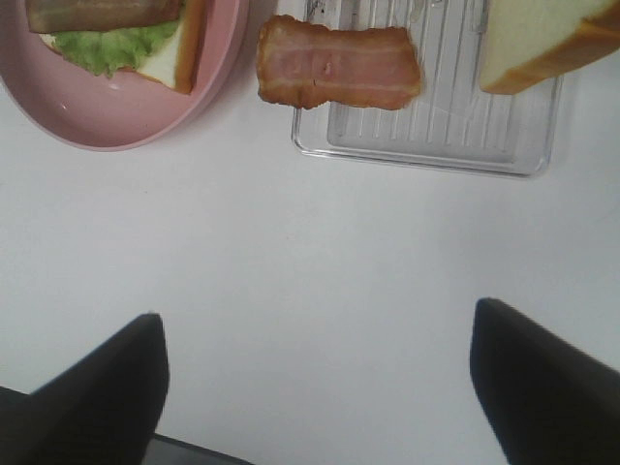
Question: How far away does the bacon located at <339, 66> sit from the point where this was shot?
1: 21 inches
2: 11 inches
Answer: 2

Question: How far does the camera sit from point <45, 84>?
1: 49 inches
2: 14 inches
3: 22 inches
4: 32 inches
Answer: 2

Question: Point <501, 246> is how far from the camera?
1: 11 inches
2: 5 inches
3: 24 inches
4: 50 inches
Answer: 1

